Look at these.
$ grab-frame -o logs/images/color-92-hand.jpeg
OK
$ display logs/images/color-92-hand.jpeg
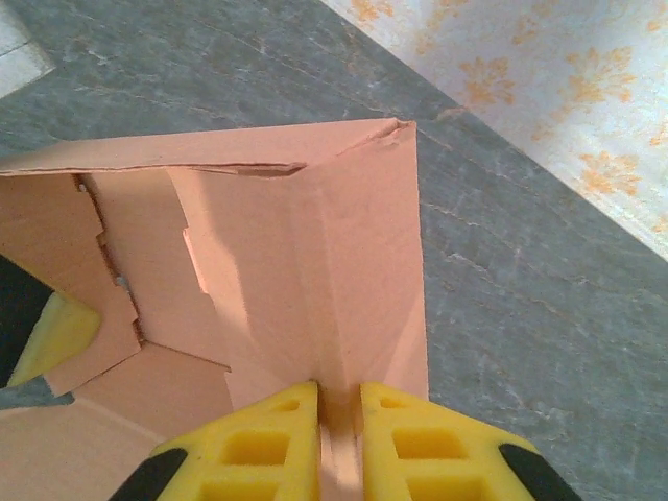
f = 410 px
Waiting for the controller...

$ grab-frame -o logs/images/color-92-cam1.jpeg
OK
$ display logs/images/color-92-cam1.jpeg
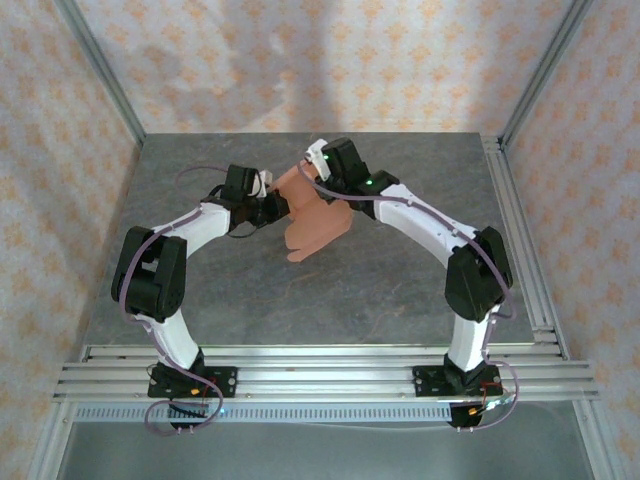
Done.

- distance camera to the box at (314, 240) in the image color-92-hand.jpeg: 7.8 centimetres
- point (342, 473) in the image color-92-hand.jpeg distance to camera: 10.0 centimetres
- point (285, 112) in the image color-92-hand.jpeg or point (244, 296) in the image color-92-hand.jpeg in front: point (244, 296) in the image color-92-hand.jpeg
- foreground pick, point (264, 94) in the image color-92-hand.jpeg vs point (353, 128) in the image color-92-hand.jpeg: point (353, 128) in the image color-92-hand.jpeg
